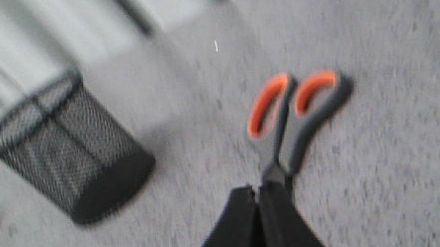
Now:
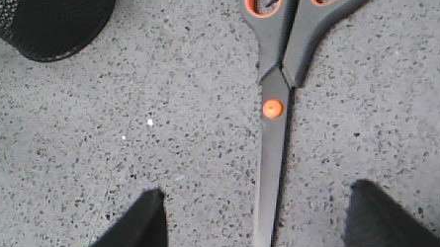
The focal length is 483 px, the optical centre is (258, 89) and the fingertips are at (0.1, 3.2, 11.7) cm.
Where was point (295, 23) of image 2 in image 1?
[285, 132]
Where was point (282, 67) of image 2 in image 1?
[279, 163]
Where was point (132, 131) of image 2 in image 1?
out of view
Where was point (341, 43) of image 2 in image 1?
[325, 137]
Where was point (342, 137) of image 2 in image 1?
[334, 198]
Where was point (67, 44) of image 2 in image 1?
[113, 202]
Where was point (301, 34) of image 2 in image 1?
[290, 137]
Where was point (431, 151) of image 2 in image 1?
[409, 184]
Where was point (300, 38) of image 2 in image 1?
[290, 139]
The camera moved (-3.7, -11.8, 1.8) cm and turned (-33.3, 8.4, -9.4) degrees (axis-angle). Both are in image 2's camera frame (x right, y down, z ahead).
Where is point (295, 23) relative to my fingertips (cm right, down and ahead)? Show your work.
In image 1: (285, 132)
Lens distortion: small
Corrected for the turn = (285, 132) rotated by (33.3, -8.4, 9.4) degrees = (229, -171)
Parallax in y = -171 − 23 = -194 px
Pixels from centre = -171 − 89 = -260 px
Depth = (focal length × move down − pixels from centre × move ahead) / parallax = (483 × (-11.8) − (-260) × 1.8) / (-194) = (-5699.4 − (-468)) / (-194) = -5231.4 / (-194) = 27.0 cm
Right of the camera = (x − centre x) × depth / focal length = (295 − 258) × 27.0 / 483 = 2.1 cm
Down from the camera = (y − centre y) × depth / focal length = (23 − 89) × 27.0 / 483 = -3.7 cm
From the fingertips = (right, down, depth) − fingertips = (2.1, -3.7, 27.0) − (0.1, 3.2, 11.7) = (2.0, -6.9, 15.3) cm
Between the fingers? no
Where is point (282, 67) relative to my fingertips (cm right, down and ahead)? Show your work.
In image 1: (279, 163)
Lens distortion: small
Corrected for the turn = (279, 163) rotated by (33.3, -8.4, 9.4) degrees = (217, -135)
Parallax in y = -135 − 67 = -202 px
Pixels from centre = -135 − 89 = -224 px
Depth = (focal length × move down − pixels from centre × move ahead) / parallax = (483 × (-11.8) − (-224) × 1.8) / (-202) = (-5699.4 − (-403.2)) / (-202) = -5296.2 / (-202) = 26.2 cm
Right of the camera = (x − centre x) × depth / focal length = (282 − 258) × 26.2 / 483 = 1.3 cm
Down from the camera = (y − centre y) × depth / focal length = (67 − 89) × 26.2 / 483 = -1.2 cm
From the fingertips = (right, down, depth) − fingertips = (1.3, -1.2, 26.2) − (0.1, 3.2, 11.7) = (1.2, -4.4, 14.5) cm
Between the fingers? no
